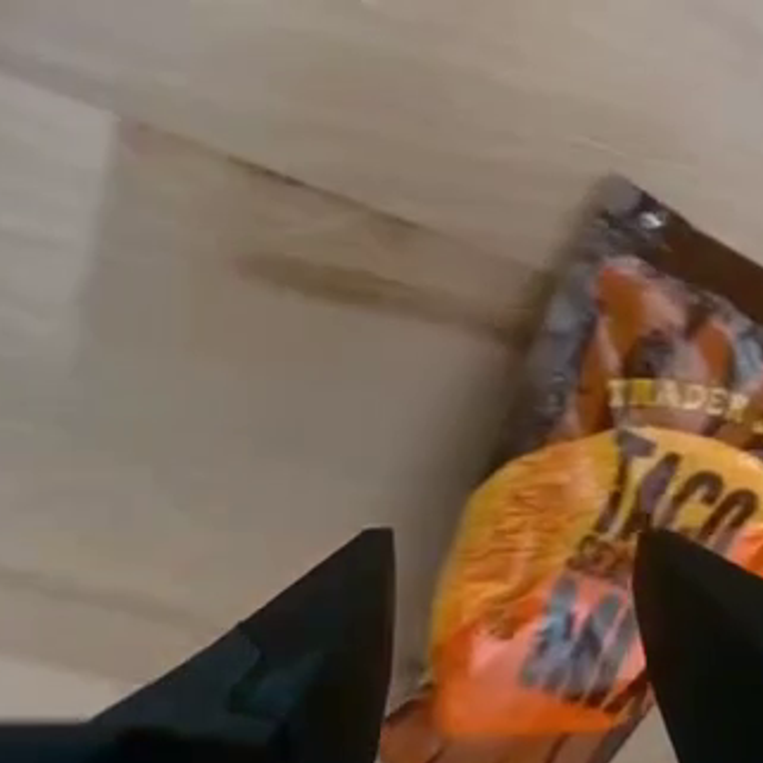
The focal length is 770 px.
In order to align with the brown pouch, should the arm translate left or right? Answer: right
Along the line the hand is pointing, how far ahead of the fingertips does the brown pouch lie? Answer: 41 millimetres
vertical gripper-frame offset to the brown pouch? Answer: up: 10 millimetres
